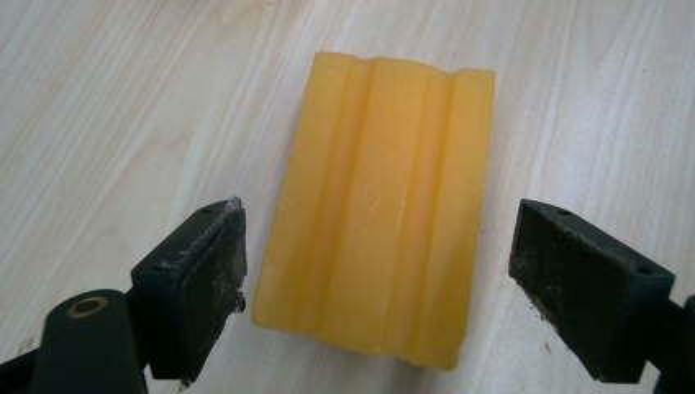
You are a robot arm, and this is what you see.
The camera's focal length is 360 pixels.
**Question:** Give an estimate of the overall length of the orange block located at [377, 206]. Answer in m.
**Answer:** Approximately 0.104m

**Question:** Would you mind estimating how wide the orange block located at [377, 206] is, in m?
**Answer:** Approximately 0.069m

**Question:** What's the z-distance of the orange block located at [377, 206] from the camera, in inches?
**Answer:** Approximately 4.8in

